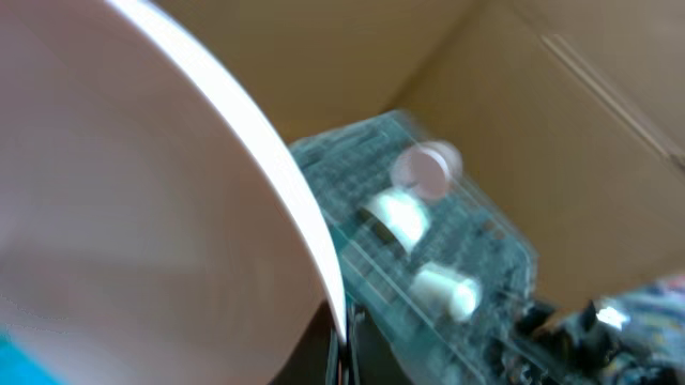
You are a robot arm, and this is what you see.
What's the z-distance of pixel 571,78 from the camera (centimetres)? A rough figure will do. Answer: 83 centimetres.
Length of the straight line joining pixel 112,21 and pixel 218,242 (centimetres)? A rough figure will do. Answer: 6 centimetres.
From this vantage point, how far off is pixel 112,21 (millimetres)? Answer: 76 millimetres.
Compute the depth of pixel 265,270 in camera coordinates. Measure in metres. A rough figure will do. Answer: 0.10 metres.
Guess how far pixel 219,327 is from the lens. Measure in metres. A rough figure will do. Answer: 0.12 metres.
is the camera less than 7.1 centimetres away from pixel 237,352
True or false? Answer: False.
